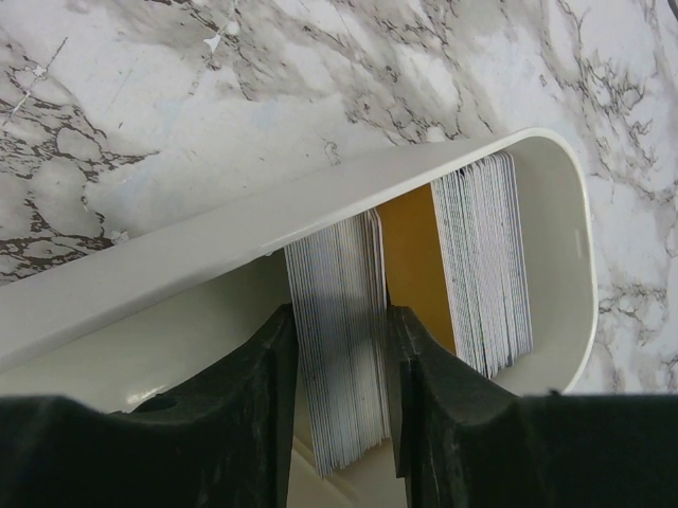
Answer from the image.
Between the point at (188, 410) and the point at (609, 314), the one that comes first in depth is the point at (188, 410).
Of the point at (384, 319) and the point at (130, 287), the one sitting further away is the point at (384, 319).
Out of the point at (593, 95) and the point at (379, 351), the one further from the camera is the point at (593, 95).
Seen from the camera, the point at (201, 130) lies at a depth of seventeen centimetres.
